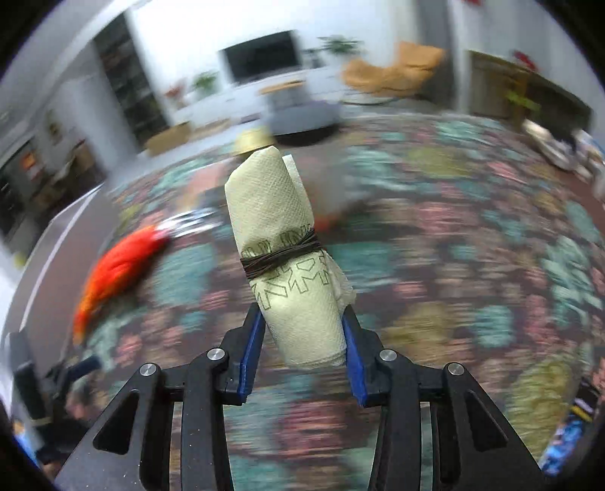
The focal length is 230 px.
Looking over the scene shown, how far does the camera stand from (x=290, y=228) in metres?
0.109

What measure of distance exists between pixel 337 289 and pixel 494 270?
0.609ft

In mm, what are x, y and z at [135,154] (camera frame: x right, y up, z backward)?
(-2521, 1471, -2722)

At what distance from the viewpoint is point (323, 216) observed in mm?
240

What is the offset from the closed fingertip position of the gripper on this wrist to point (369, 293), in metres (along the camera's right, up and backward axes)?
(0.058, -0.001, -0.062)

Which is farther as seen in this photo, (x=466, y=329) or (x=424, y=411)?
(x=466, y=329)

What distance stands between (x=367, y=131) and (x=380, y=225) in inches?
10.12

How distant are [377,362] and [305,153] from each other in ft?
0.556

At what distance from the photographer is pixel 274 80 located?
2.078 meters

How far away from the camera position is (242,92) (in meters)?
2.184

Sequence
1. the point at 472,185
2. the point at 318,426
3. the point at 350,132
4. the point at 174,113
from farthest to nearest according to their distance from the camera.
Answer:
the point at 174,113 > the point at 350,132 > the point at 472,185 > the point at 318,426

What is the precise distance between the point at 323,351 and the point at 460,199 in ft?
0.857

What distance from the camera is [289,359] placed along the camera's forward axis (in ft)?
0.335

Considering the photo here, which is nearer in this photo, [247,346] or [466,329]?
[247,346]

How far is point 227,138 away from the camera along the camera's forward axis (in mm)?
2069

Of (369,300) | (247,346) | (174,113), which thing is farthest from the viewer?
(174,113)

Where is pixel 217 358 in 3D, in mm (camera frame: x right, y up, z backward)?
(-29, -39, -73)

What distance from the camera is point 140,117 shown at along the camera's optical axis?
2.295 metres

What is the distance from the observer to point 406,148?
331mm

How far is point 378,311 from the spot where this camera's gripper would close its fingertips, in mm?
81

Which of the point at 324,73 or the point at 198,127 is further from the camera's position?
the point at 198,127

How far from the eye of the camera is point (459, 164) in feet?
0.924

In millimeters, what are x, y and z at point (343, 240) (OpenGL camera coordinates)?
(45, 10, -236)

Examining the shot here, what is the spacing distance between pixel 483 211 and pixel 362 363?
0.862 ft

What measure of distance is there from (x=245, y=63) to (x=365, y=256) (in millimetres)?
2866

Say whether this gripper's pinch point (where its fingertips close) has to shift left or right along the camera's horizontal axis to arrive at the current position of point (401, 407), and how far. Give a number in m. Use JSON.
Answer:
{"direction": "right", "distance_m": 0.028}

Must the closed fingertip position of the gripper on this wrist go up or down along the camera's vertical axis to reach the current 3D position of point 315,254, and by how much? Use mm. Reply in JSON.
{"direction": "up", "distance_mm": 34}
